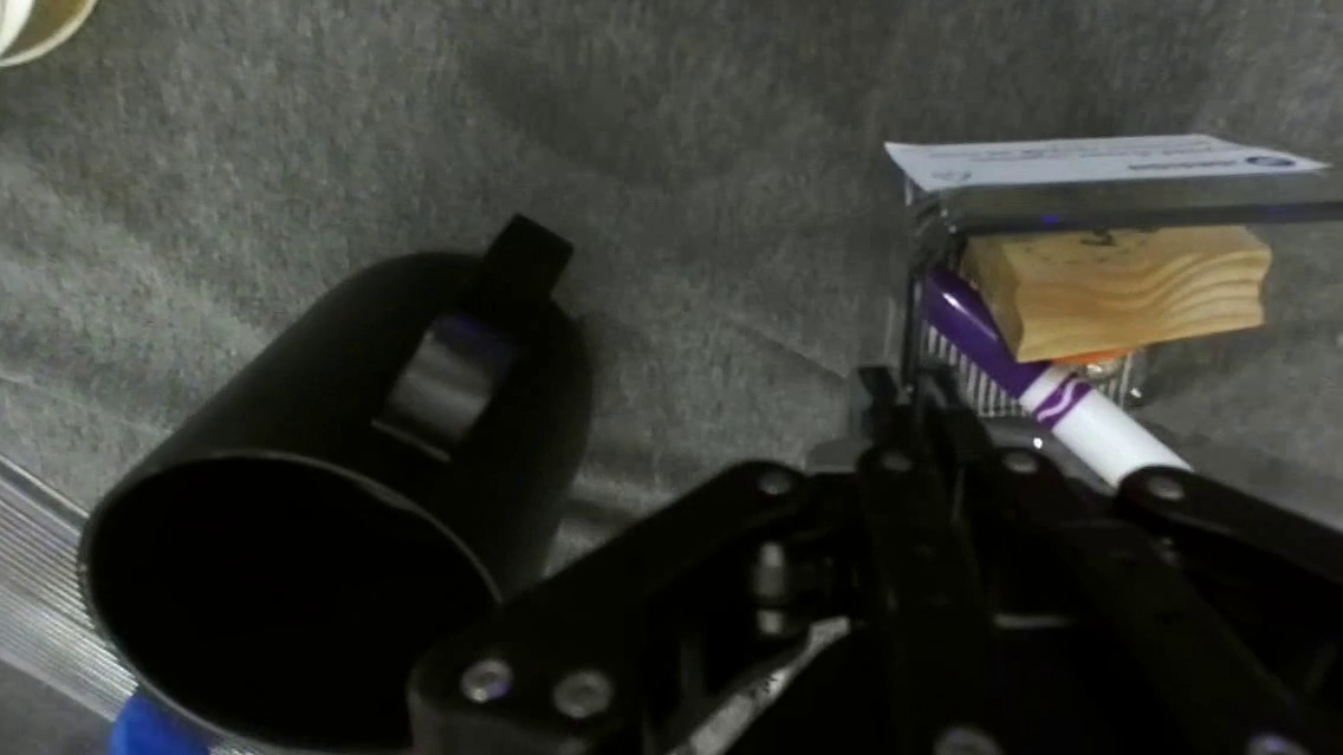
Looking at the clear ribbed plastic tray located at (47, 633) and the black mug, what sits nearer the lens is the black mug.
